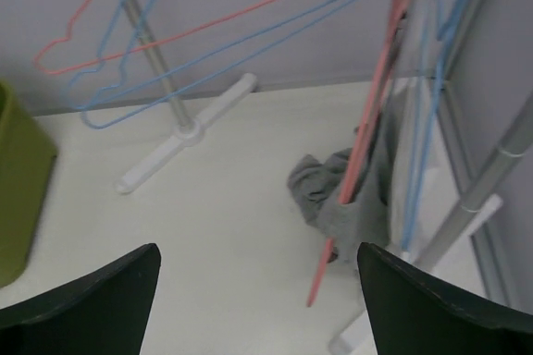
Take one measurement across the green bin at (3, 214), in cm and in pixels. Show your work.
Actual span ≈ 35.5 cm
Edge pixels: (9, 88), (9, 283)
Span in pixels = 283 - 88 = 195 px
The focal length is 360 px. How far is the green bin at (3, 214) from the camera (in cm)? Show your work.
Depth = focal length * actual span / span in pixels = 360 * 35.5 / 195 = 65.5 cm
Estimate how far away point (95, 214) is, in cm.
71.2
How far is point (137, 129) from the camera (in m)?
0.79
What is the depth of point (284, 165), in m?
0.70
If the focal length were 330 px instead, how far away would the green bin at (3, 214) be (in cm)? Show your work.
Depth = focal length * actual span / span in pixels = 330 * 35.5 / 195 = 60.1 cm
